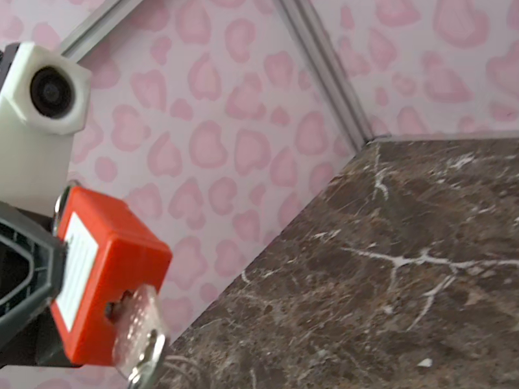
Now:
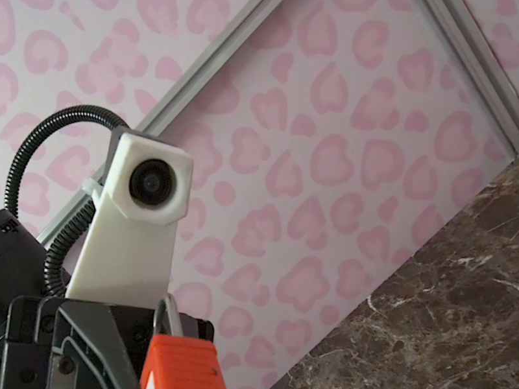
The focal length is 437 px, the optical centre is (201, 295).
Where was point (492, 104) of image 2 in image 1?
[339, 106]
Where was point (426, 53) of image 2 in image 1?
[287, 56]
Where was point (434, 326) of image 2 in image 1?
[297, 289]
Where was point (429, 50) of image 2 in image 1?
[289, 53]
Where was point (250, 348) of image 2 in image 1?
hidden
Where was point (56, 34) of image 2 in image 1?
out of view
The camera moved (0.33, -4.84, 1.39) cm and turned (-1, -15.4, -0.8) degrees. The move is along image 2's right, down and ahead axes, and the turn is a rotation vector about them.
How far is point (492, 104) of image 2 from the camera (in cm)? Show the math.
Match in image 1: (339, 106)
Lens distortion: small, but non-square pixels can throw off triangulation
Estimated depth ≈ 64.1 cm
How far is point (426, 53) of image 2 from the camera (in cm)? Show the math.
Match in image 1: (287, 56)
Lens distortion: small, but non-square pixels can throw off triangulation
Estimated depth ≈ 63.9 cm
